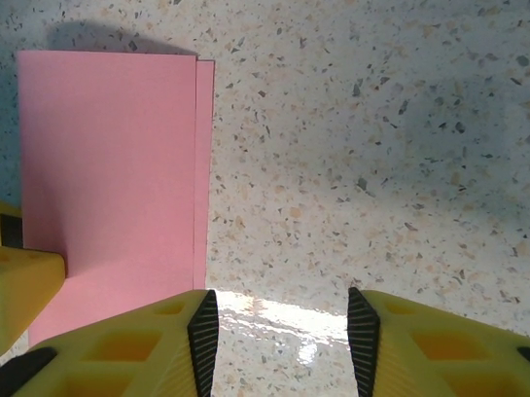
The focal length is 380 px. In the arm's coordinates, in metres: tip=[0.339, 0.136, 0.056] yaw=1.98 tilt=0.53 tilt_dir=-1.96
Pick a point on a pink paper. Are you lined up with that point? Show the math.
Pink paper: pixel (108, 119)
Spot straight below the gripper: (333, 253)
Error right in the image ≈ -0.097 m
Error up in the image ≈ 0.050 m
Image right, in the arm's axes = (cos(yaw), sin(yaw)) = (cos(1.98), sin(1.98)) = (-0.398, 0.917)
Image up, in the arm's axes = (-sin(yaw), cos(yaw)) = (-0.917, -0.398)
Move = error right × image right + error up × image up = -0.097 × (-0.398, 0.917) + 0.050 × (-0.917, -0.398) = (-0.007, -0.109) m
Target = tip + move = (0.339, 0.136) + (-0.007, -0.109) = (0.332, 0.027) m
Length of the move = √((-0.007)² + (-0.109)²) = 0.109 m
Lined up (within 0.02 m)? 0.109 ≥ 0.02, so no
